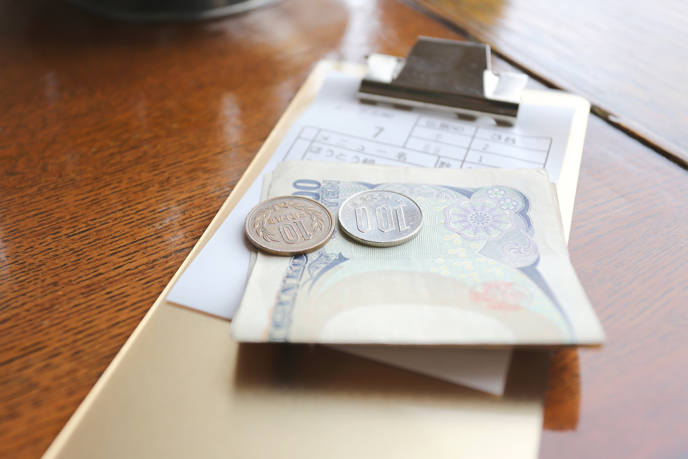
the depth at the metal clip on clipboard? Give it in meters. The depth of the metal clip on clipboard is 0.214 meters.
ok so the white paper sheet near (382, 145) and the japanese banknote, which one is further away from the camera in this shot Of the white paper sheet near (382, 145) and the japanese banknote, the one sitting further away is the white paper sheet.
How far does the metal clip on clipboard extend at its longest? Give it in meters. Measured end to end, the metal clip on clipboard is approximately 0.050 meters.
